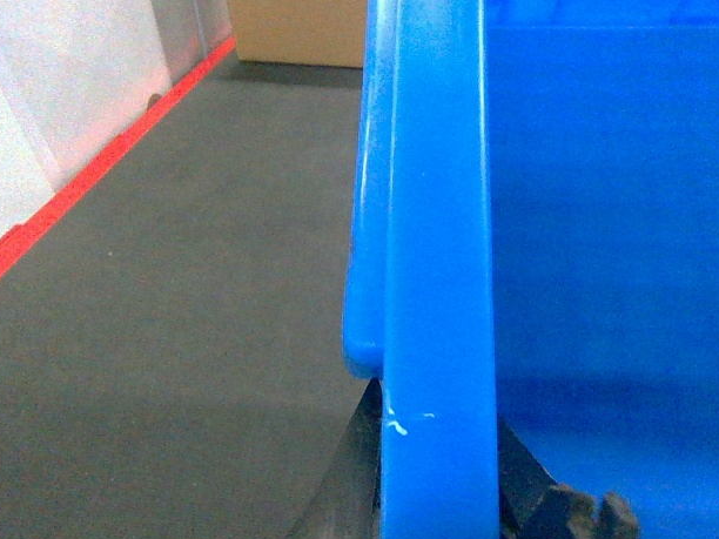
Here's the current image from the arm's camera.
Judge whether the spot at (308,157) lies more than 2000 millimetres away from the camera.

nope

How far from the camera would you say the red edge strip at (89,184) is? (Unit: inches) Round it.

29 inches

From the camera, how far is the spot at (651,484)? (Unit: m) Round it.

0.20 metres

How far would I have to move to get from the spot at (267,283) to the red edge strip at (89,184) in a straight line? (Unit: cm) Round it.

39 centimetres

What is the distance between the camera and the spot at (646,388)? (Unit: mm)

216 millimetres

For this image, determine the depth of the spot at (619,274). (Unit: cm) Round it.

23 centimetres

